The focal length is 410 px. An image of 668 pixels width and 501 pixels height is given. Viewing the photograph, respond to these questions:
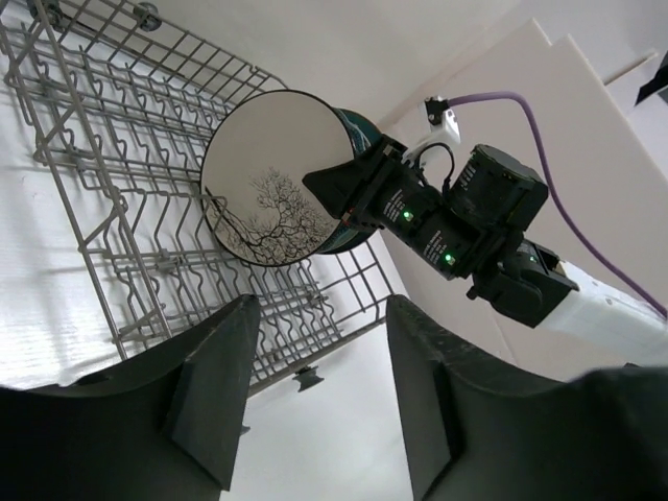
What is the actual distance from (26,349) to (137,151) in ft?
0.856

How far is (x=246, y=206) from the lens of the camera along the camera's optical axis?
1.675 ft

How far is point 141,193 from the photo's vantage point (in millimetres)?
447

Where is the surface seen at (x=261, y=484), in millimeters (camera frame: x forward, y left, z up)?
(400, 75, -225)

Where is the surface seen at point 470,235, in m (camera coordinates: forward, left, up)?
(0.364, -0.119, 0.019)

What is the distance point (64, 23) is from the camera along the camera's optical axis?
43.9cm

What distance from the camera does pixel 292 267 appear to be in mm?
615

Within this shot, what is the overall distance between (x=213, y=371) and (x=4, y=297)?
0.296 metres

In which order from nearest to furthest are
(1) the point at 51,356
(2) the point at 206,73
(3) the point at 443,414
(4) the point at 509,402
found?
1. (4) the point at 509,402
2. (3) the point at 443,414
3. (1) the point at 51,356
4. (2) the point at 206,73

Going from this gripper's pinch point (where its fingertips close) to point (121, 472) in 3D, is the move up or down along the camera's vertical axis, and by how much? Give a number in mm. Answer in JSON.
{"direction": "down", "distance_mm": 17}

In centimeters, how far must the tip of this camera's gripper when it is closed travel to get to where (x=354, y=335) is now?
36.7

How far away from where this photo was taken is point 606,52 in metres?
1.263

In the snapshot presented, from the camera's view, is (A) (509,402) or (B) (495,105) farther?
(B) (495,105)

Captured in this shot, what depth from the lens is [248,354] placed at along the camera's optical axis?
0.137m

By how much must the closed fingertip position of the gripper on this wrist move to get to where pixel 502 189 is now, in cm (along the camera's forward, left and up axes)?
(18.1, -14.0, 7.1)

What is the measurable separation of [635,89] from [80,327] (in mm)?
2064

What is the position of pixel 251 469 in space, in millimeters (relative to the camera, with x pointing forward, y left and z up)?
(398, 85, -209)

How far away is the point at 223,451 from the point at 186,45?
61.5cm

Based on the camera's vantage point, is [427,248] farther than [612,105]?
No

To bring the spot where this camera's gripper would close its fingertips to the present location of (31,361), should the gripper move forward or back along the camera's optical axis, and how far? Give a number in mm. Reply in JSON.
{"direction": "forward", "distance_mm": 144}

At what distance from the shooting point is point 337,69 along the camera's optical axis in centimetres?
78.7

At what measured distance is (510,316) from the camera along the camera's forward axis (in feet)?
1.223

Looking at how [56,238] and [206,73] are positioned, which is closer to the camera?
[56,238]

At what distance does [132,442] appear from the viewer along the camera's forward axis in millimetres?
60

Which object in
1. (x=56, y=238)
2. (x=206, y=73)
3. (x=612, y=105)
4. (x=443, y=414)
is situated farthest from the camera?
(x=612, y=105)

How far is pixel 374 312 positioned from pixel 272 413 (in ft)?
1.137

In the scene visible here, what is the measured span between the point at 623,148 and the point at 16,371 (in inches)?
38.08
